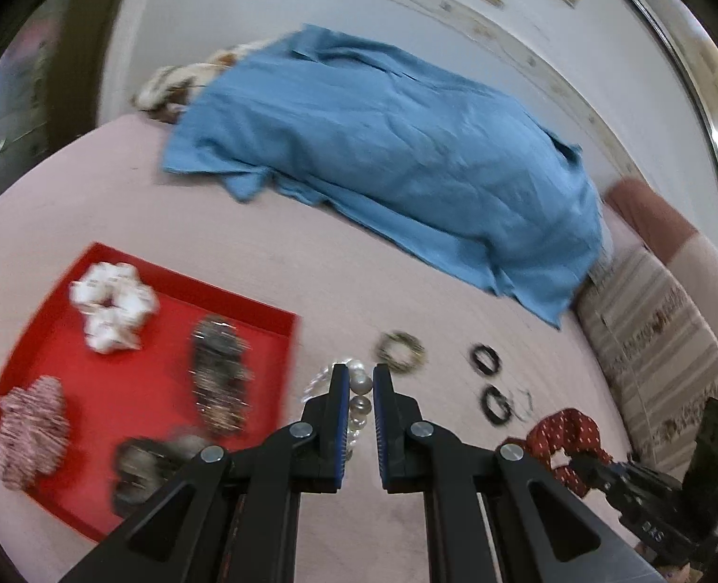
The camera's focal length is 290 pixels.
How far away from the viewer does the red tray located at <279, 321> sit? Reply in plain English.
From where the picture was taken, the red tray located at <279, 321> is about 26.4 cm away.

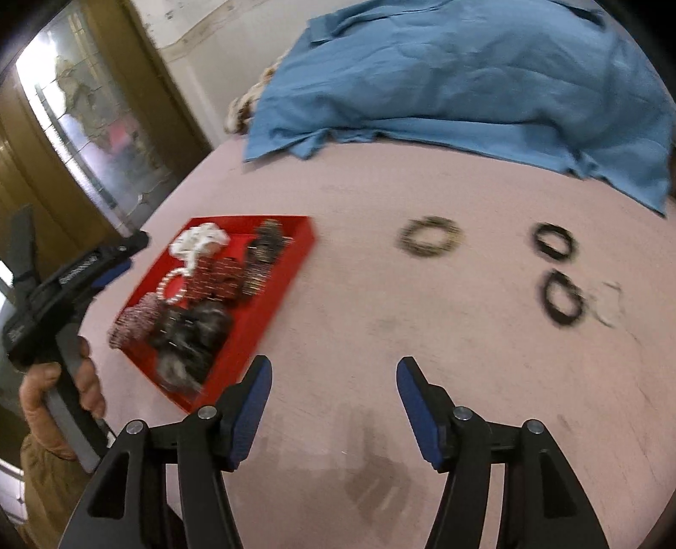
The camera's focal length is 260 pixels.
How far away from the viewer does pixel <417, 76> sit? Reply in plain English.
From where the picture was taken, pixel <417, 76> is about 35.1 cm away.

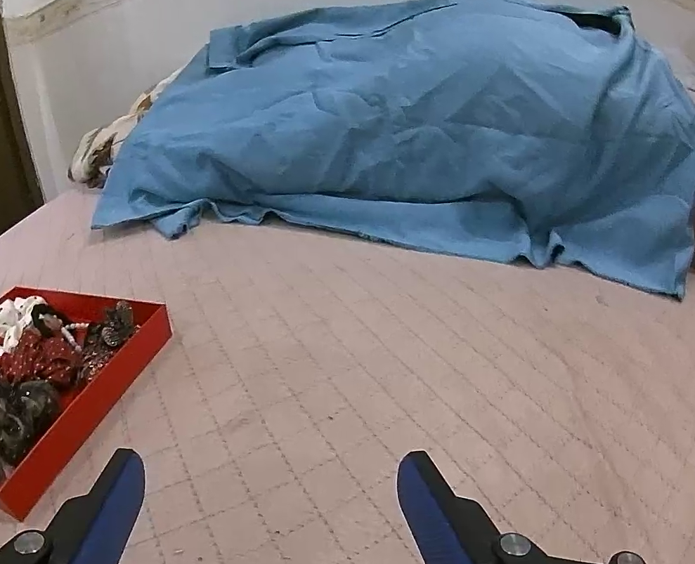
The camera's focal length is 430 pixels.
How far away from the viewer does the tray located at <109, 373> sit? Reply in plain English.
From where the picture was taken, the tray located at <109, 373> is about 30.0 cm away.

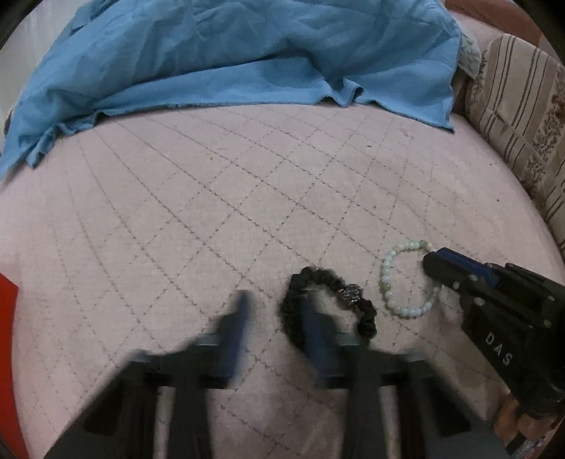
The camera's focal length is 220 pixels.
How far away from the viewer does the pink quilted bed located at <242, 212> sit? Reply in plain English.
From where the picture was taken, the pink quilted bed located at <242, 212> is about 15.5 cm away.

